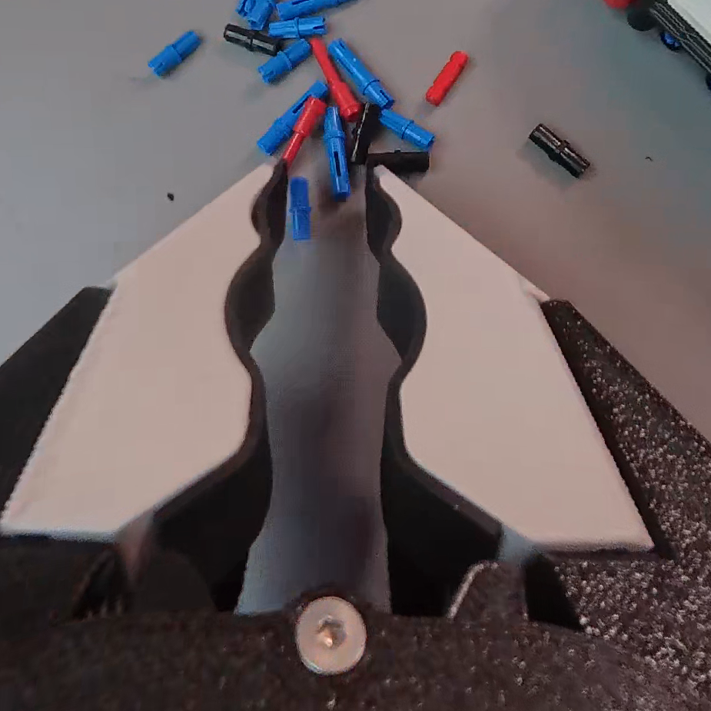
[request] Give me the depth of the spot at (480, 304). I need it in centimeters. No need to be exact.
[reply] That's 10 cm.
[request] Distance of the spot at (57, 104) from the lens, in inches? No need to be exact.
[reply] 6 in or so.
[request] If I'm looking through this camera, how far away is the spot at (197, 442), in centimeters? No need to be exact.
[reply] About 7 cm.
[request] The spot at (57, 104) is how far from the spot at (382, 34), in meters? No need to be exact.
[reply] I get 0.09 m.
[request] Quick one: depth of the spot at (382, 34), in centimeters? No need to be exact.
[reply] It's 16 cm away.
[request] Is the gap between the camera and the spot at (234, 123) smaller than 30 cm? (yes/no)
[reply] Yes.
